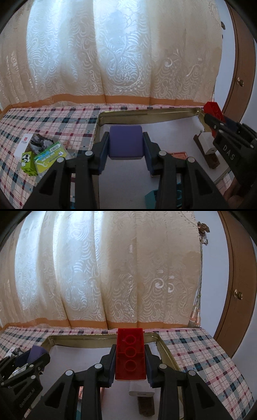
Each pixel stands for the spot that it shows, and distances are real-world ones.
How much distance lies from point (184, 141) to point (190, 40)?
290 millimetres

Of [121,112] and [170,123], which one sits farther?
[170,123]

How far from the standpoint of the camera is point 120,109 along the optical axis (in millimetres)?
301

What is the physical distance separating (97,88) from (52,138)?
0.195 meters

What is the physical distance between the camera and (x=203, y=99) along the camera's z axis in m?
0.325

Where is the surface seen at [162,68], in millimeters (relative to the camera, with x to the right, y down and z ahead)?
(111, -126, 263)

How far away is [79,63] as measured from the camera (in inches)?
9.11

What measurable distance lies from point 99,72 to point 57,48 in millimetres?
184

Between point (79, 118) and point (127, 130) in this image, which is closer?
point (127, 130)

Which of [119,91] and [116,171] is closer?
[116,171]

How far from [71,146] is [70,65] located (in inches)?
8.77

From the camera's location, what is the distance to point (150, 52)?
0.229 m

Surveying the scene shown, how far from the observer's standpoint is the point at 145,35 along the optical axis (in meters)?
0.194

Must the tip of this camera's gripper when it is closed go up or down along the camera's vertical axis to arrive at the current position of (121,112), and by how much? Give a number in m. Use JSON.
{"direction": "up", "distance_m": 0.030}

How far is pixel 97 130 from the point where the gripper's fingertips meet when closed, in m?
0.067

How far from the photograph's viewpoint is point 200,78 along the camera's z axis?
10.49 inches

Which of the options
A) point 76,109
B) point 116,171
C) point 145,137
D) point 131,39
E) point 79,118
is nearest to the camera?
point 145,137

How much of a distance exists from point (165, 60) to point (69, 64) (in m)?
0.286

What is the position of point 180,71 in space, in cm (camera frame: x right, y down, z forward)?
(17.5, -12.1, 26.2)

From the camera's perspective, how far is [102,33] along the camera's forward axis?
198 millimetres

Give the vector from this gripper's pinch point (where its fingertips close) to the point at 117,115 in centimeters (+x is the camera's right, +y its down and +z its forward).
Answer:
(-1.7, -2.2, 8.2)

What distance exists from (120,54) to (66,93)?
0.226 m

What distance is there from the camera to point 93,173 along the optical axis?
0.215ft

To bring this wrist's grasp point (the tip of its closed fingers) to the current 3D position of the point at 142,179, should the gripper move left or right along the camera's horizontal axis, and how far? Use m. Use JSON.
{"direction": "right", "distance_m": 0.026}

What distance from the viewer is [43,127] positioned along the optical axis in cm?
20.9

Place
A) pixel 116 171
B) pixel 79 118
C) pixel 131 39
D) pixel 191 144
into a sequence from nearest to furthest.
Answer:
pixel 116 171, pixel 191 144, pixel 131 39, pixel 79 118

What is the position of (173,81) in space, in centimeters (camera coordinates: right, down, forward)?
(15.5, -9.2, 28.3)
